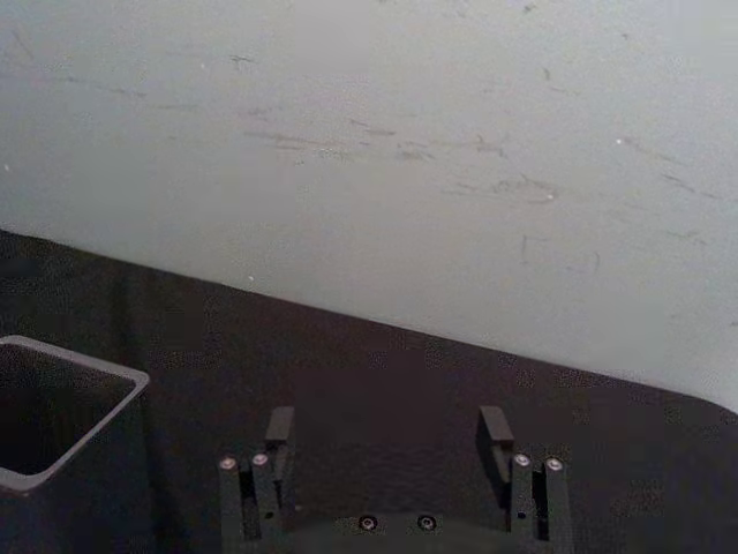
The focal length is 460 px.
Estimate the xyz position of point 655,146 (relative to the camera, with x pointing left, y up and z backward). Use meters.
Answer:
(-0.219, 0.099, -0.341)

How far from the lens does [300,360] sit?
377mm

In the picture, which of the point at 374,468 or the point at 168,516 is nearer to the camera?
the point at 168,516

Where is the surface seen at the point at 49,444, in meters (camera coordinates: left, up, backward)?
(0.135, -0.071, -0.192)

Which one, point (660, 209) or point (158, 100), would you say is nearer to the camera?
point (660, 209)

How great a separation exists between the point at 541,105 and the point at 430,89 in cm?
8.6

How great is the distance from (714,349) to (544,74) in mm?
282

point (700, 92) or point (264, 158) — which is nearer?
point (700, 92)

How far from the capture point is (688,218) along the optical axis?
14.05 inches

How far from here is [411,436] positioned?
325mm

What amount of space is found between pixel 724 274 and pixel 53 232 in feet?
2.177

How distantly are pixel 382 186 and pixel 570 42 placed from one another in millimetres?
178

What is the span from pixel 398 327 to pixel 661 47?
299mm

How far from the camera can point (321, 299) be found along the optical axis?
0.465 metres

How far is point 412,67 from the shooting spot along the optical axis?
1.166ft

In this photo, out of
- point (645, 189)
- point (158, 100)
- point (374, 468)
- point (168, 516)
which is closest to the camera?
point (168, 516)

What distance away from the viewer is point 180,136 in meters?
0.425

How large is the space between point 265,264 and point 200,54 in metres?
0.198

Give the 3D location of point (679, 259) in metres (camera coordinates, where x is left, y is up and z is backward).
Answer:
(-0.259, 0.015, -0.371)

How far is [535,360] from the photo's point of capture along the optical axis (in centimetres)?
41.9

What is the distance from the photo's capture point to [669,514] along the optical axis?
0.298m

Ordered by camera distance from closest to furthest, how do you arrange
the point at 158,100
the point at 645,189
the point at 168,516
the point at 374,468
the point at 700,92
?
1. the point at 168,516
2. the point at 374,468
3. the point at 700,92
4. the point at 645,189
5. the point at 158,100

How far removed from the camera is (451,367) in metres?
0.395
